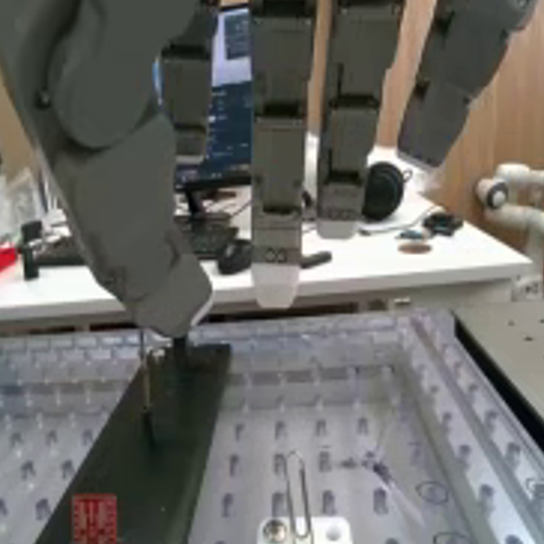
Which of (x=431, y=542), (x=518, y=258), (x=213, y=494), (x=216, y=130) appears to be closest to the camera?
(x=431, y=542)

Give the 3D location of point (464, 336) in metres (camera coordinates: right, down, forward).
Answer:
(0.161, 0.040, 0.348)

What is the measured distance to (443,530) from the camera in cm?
18.5

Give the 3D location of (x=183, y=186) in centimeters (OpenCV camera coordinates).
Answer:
(-22.0, -16.1, 101.2)

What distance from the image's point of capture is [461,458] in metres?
0.220

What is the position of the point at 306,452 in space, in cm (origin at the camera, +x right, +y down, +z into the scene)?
(1.9, 7.6, 23.3)

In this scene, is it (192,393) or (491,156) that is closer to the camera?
(192,393)

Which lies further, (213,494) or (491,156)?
(491,156)

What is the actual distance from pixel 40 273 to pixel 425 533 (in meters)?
0.869

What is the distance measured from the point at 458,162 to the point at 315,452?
2562mm

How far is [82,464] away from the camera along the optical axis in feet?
0.738

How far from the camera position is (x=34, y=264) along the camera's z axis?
0.814 metres

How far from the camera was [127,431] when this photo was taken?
0.810ft

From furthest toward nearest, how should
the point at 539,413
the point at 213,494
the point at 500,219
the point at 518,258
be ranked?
the point at 500,219 > the point at 518,258 > the point at 539,413 > the point at 213,494

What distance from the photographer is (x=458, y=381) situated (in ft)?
0.910

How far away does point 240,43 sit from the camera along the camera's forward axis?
95.3cm

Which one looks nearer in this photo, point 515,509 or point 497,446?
point 515,509

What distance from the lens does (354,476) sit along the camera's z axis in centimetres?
21.6

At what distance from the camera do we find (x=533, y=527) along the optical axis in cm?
18.3

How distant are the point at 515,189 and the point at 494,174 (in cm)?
12.8

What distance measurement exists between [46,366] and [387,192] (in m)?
0.757

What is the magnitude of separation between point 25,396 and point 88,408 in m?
0.061

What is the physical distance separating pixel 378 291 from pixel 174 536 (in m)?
0.530
